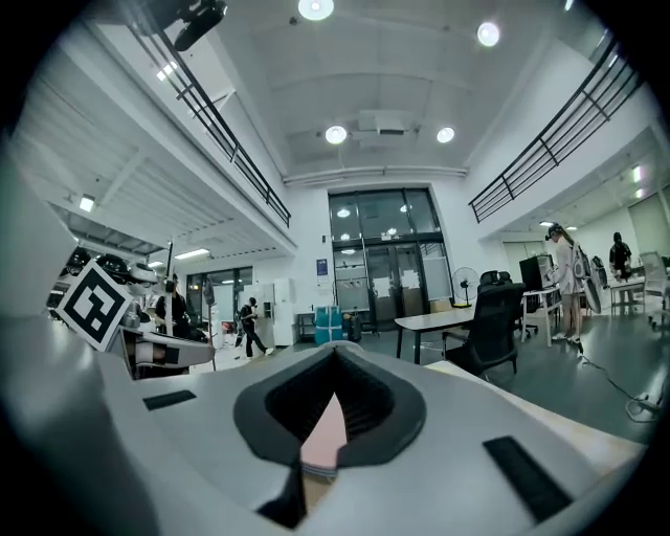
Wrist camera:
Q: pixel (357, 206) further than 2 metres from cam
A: Yes
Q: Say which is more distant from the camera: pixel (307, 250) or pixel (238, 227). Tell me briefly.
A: Farther: pixel (307, 250)
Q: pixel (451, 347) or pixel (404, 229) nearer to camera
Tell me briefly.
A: It looks like pixel (451, 347) is nearer.
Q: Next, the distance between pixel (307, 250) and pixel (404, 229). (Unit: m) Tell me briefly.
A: Best guess: 3.01 metres.
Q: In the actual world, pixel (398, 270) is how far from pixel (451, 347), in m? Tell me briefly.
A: Somewhere around 2.47 metres.
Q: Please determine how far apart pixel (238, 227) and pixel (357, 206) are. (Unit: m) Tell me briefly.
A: Close to 3.58 metres.
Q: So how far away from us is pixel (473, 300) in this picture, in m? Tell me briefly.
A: 3.31 metres or so.
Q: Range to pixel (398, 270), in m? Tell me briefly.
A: Roughly 4.32 metres from the viewpoint.
